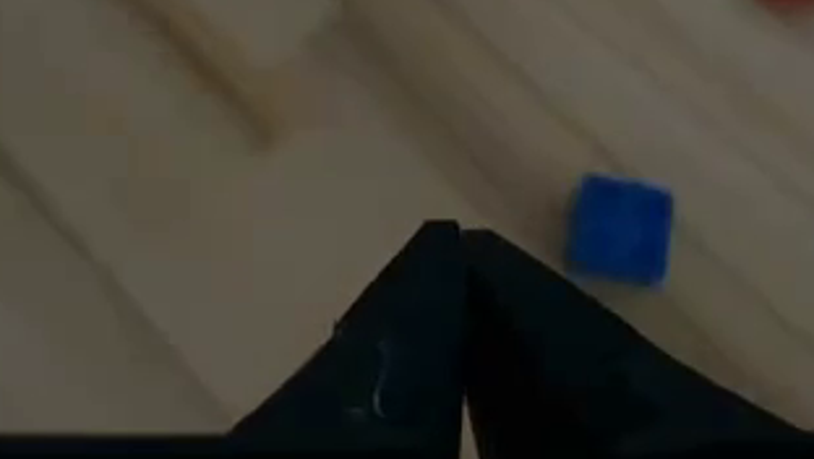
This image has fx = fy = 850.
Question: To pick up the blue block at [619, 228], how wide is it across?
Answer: 3.6 centimeters

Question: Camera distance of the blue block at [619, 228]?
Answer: 29.2 centimeters

